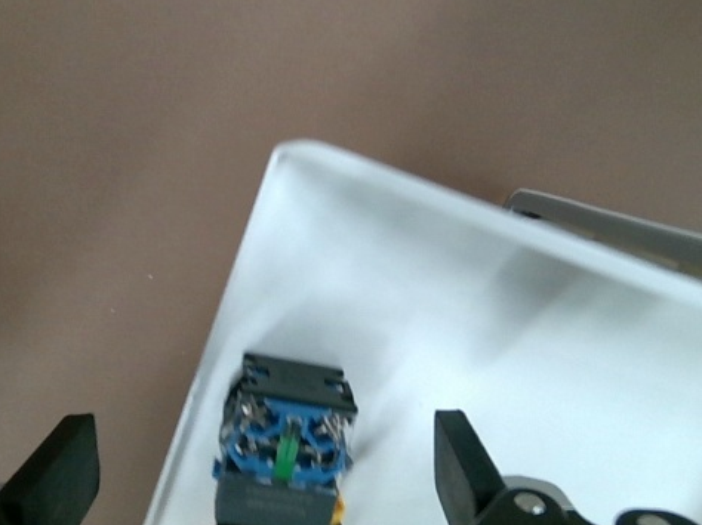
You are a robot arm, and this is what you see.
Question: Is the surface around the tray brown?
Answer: Yes, the surface is brown.

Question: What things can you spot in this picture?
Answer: There is a white tray, a black and blue part with a green piece, dark gripper fingers, a grey object behind the tray, and a brown surface.

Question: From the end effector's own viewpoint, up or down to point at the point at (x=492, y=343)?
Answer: up

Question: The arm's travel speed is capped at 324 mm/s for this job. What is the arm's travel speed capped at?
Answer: 324 mm/s

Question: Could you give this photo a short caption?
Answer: Gripper reaching toward a tray

